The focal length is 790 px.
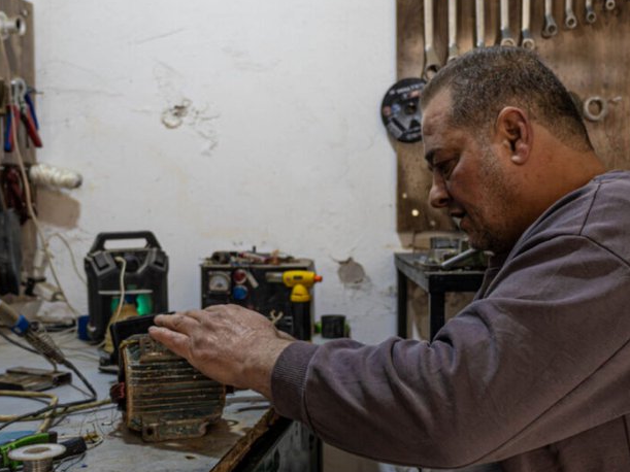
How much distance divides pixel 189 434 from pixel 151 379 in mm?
104

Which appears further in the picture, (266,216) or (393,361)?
(266,216)

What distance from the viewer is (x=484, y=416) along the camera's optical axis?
83cm

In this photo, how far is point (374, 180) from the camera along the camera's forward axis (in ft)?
8.19

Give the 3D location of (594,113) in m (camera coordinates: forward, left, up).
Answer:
(2.43, -0.86, 0.38)

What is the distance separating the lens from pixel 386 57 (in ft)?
8.17

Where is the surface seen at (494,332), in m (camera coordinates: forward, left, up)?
(0.86, -0.20, -0.11)

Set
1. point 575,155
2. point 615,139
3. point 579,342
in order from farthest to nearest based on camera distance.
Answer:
point 615,139
point 575,155
point 579,342

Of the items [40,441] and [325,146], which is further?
[325,146]

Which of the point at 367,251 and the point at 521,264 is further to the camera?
the point at 367,251

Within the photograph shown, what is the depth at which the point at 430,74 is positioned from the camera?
2452 millimetres

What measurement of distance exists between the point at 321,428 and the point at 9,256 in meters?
1.68

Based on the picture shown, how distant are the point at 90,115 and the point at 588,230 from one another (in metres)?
2.03

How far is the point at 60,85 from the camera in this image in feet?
8.54

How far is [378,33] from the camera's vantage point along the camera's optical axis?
249 centimetres

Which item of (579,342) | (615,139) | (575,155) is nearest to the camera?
(579,342)

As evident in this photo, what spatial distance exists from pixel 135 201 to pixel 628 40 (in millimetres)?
1629

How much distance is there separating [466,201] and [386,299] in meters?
1.39

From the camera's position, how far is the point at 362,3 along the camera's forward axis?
250 cm

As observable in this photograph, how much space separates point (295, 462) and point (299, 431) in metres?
0.07

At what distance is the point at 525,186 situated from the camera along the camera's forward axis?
1.10 meters

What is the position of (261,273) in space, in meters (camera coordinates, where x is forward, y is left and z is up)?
(2.04, 0.14, -0.10)

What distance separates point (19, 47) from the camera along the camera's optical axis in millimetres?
2507
